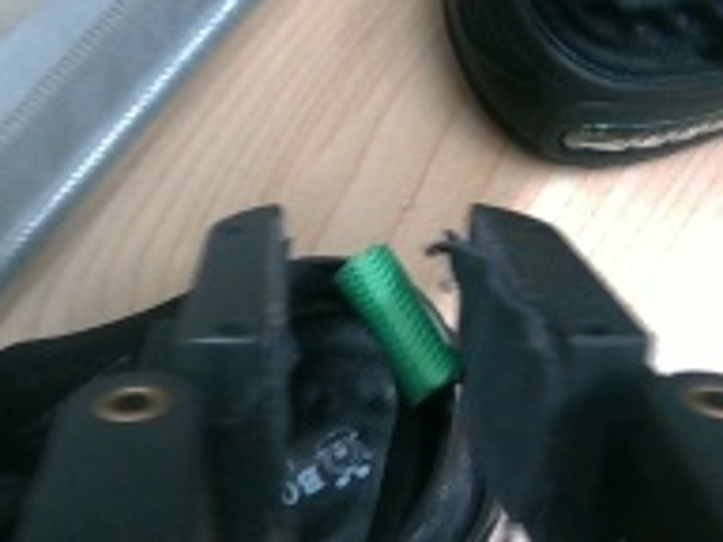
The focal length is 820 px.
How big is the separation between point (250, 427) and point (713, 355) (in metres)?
0.155

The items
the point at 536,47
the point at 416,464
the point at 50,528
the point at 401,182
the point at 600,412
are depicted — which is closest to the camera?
the point at 50,528

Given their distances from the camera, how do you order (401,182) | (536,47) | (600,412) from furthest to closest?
1. (401,182)
2. (536,47)
3. (600,412)

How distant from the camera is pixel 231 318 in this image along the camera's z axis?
0.284 ft

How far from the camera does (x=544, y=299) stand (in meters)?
0.091

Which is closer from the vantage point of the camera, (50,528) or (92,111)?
(50,528)

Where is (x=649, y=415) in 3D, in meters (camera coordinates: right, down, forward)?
(0.027, 0.014, 0.077)

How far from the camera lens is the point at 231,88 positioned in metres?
0.207

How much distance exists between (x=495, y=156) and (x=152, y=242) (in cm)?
8.8

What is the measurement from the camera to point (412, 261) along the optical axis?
0.201 m

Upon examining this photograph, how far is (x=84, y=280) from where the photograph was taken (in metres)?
0.191

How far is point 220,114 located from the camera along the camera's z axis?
0.205m

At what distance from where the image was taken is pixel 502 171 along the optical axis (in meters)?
0.210

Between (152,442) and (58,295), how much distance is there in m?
0.131

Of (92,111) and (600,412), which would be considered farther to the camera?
(92,111)

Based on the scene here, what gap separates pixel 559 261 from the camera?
0.329 ft

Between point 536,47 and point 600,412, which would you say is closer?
point 600,412

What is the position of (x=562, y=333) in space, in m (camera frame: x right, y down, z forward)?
(0.020, 0.006, 0.084)

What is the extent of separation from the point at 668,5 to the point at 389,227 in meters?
0.080

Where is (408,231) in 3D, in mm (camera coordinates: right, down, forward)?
(11, -10, 203)

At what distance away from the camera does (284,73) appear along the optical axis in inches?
8.28

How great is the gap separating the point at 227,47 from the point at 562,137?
0.285 feet
